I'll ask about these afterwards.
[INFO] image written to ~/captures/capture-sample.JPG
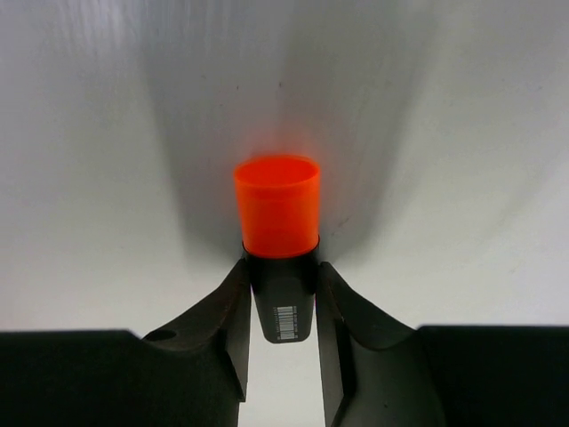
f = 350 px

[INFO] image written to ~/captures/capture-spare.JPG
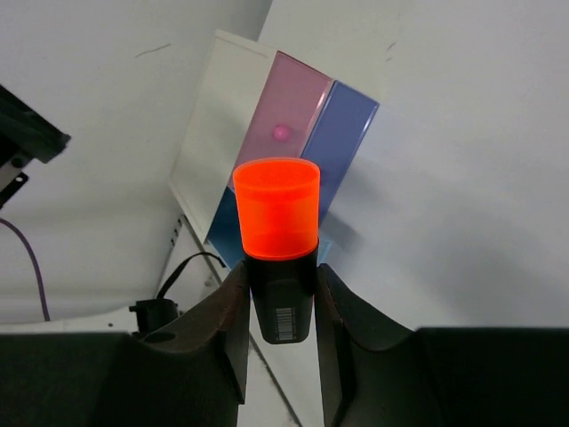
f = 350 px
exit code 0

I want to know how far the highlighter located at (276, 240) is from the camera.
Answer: 4.6 inches
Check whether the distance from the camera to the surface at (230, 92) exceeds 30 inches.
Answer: No
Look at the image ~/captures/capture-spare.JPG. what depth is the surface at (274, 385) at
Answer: 20.6 inches
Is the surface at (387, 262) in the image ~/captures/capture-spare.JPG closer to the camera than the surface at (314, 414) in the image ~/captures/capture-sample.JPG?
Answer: No
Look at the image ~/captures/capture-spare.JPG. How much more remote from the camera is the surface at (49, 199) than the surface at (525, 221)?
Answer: 17.3 inches
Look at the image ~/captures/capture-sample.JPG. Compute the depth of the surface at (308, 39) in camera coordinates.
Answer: 3.4 inches
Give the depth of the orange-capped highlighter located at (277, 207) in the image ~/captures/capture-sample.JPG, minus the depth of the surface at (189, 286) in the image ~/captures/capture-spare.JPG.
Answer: -26.7 inches
